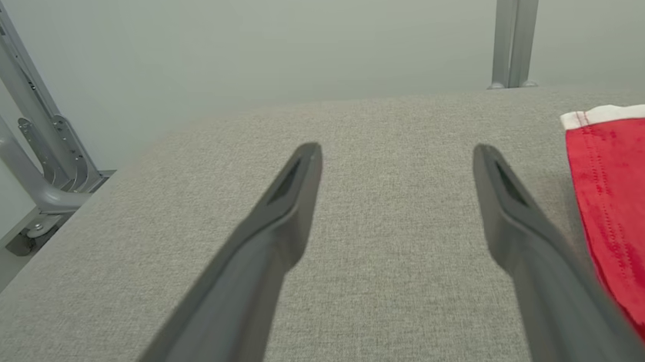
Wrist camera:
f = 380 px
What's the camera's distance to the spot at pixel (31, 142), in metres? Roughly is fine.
0.97 metres
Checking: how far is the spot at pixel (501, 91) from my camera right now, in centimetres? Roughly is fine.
43 centimetres
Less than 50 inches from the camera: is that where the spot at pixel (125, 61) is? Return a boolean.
true
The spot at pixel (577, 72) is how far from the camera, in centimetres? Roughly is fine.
67 centimetres
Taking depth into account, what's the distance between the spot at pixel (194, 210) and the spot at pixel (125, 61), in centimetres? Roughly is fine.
62 centimetres
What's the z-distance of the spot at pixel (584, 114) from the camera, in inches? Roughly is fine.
9 inches
